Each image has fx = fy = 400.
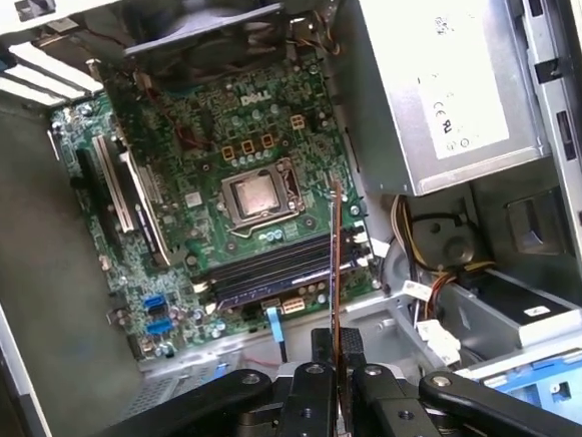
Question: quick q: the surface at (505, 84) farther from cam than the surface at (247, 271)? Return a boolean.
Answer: False

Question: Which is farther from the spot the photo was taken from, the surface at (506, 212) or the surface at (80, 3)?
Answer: surface at (506, 212)

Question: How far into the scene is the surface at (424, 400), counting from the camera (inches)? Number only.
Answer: 4.1

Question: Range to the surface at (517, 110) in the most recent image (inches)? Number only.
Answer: 8.5

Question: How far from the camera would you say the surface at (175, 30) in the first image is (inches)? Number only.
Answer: 8.5

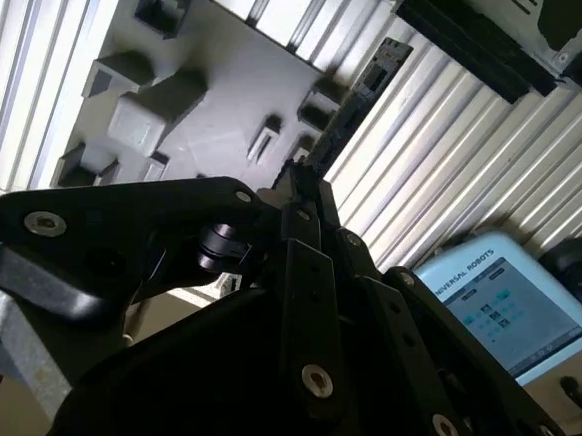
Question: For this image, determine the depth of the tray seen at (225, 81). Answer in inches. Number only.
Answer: 13.4

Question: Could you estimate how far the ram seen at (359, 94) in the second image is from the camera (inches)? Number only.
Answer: 5.9

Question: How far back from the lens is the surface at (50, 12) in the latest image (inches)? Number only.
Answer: 12.5

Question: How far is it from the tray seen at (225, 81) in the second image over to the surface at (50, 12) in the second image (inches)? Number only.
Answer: 6.0

